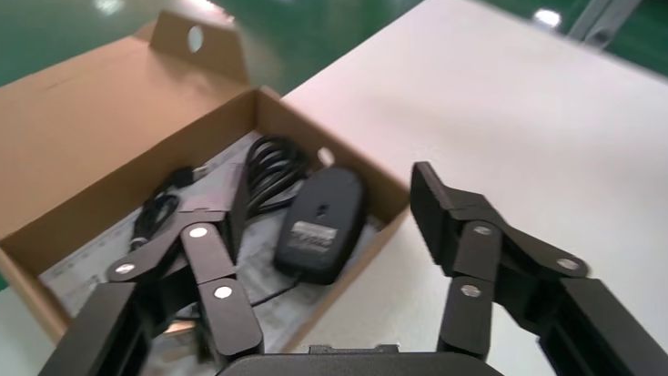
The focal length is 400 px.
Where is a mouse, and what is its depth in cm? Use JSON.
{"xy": [322, 221], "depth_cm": 30.2}
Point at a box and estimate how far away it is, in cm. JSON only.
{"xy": [52, 144], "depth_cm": 31.5}
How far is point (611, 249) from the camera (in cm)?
36.5
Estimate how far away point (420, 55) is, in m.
0.561
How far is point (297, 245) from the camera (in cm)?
29.3
